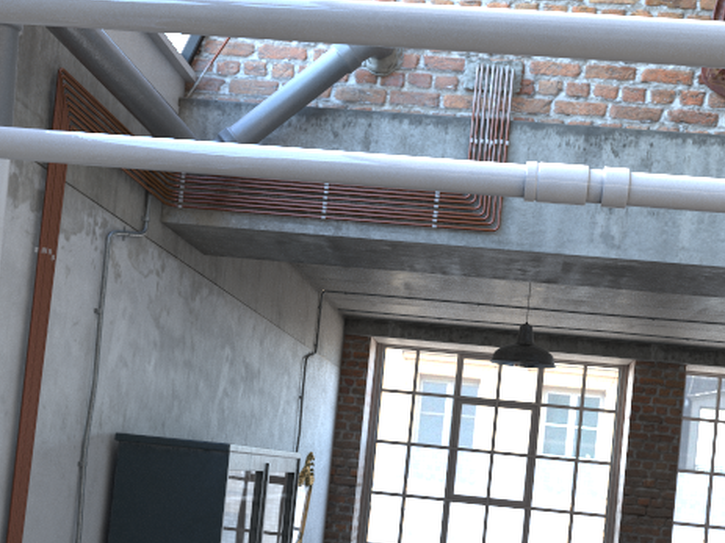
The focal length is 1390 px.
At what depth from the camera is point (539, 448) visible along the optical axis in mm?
15959

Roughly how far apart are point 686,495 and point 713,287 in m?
8.57

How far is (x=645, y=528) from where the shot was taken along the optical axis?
14949mm

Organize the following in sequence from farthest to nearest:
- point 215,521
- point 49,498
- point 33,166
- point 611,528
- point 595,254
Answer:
point 611,528
point 595,254
point 215,521
point 49,498
point 33,166

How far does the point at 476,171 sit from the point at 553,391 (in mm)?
12345

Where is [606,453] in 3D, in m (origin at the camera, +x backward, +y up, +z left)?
(-15.87, -2.09, -2.81)

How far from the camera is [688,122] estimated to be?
7.24 meters

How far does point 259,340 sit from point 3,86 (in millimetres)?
6116

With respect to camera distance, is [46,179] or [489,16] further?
[46,179]

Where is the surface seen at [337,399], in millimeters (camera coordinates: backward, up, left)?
(-15439, -1434, 280)

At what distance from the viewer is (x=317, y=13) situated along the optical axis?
2.72 meters

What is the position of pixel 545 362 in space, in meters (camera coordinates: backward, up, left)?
(-10.42, -0.68, -1.37)

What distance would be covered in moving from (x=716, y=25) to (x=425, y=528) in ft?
45.0

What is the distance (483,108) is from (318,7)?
15.0 ft

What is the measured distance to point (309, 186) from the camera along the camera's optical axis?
7.25 metres

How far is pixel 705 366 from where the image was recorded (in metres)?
15.2

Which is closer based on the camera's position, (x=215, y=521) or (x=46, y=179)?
(x=46, y=179)

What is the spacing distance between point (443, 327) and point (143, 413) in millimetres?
8390

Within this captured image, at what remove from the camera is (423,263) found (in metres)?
7.89

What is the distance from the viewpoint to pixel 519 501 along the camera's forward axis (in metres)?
15.9

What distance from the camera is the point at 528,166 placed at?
155 inches

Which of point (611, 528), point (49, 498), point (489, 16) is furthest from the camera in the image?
point (611, 528)
